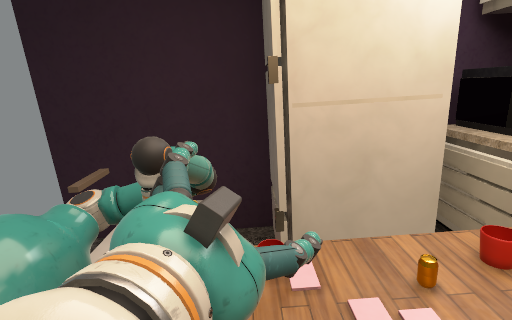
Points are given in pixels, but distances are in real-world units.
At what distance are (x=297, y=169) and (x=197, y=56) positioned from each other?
4.484 feet

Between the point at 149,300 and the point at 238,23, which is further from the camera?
the point at 238,23

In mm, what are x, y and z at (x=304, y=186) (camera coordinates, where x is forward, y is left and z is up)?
(1820, -319, -174)

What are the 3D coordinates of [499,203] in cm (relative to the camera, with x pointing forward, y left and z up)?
(184.2, -162.1, -29.0)

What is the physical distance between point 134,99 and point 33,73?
2.827ft

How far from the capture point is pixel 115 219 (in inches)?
29.87

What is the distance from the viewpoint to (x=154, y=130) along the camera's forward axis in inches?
100.00

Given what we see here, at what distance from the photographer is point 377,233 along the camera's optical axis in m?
1.928

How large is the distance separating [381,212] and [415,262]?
0.991 metres

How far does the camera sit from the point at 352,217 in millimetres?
1890

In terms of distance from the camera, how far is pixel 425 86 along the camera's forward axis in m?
1.678

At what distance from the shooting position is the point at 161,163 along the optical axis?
1.612 feet

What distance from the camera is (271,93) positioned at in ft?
6.213

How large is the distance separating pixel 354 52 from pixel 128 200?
1.460 metres

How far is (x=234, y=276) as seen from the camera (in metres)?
0.137

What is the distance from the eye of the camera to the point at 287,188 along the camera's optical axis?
2015 millimetres

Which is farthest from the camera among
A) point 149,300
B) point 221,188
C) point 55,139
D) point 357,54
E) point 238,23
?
point 55,139

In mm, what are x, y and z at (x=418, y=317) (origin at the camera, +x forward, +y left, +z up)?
(716, -421, -408)

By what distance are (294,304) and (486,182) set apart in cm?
192.7

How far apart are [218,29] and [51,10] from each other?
4.467ft

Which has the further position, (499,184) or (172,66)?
(172,66)

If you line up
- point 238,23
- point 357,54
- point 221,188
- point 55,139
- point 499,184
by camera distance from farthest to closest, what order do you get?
point 55,139
point 238,23
point 499,184
point 357,54
point 221,188

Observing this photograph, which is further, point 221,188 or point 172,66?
point 172,66
